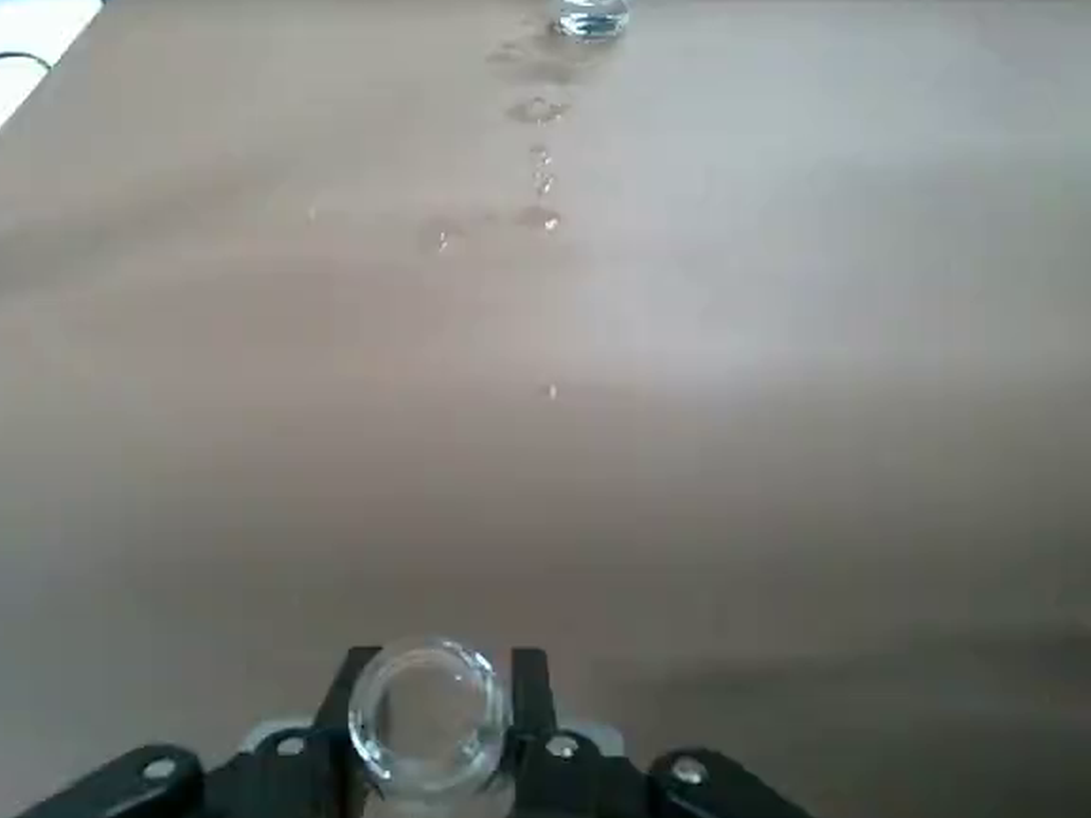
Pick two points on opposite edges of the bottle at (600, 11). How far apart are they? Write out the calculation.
Real span ≈ 5.6 cm
Edges: (554, 11), (629, 11)
Apparent span = 629 - 554 = 75 px
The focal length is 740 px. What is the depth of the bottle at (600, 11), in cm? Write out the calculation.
Depth = focal length · real span / apparent span = 740 · 5.6 / 75 = 55.3 cm
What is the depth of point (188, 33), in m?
0.576
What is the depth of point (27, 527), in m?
0.280
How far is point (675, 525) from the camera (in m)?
0.272
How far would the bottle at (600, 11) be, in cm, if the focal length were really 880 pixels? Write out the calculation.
Depth = focal length · real span / apparent span = 880 · 5.6 / 75 = 65.7 cm
